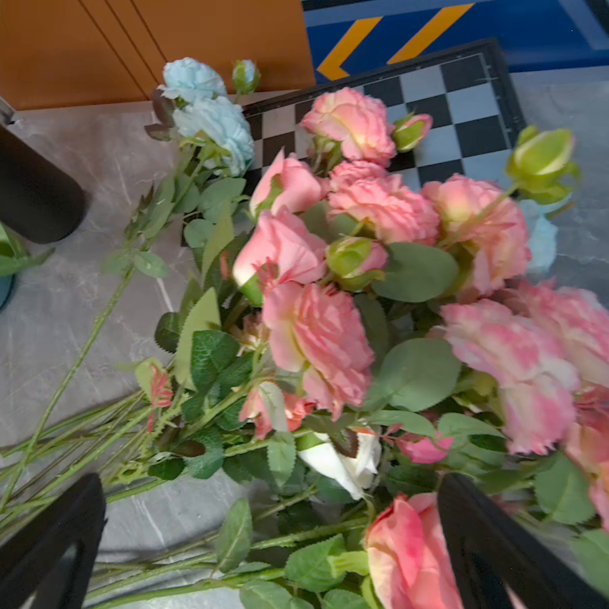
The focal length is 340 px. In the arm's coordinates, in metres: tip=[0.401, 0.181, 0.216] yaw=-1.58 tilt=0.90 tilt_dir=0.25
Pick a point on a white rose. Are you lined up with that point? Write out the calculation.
White rose: at (348, 463)
Spot straight below the gripper: (337, 469)
Error right in the picture ≈ 0.007 m
Error up in the picture ≈ 0.003 m
Picture right, in the arm's axes = (cos(yaw), sin(yaw)) = (cos(-1.58), sin(-1.58)) = (-0.009, -1.000)
Picture up, in the arm's axes = (-sin(yaw), cos(yaw)) = (1.000, -0.009)
Move = error right × picture right + error up × picture up = 0.007 × (-0.009, -1.000) + 0.003 × (1.000, -0.009) = (0.003, -0.007) m
New position = tip + move = (0.401, 0.181) + (0.003, -0.007) = (0.404, 0.174) m
Length of the move = √(0.003² + (-0.007)²) = 0.008 m
Lined up (within 0.02 m)? 0.008 < 0.02, so yes
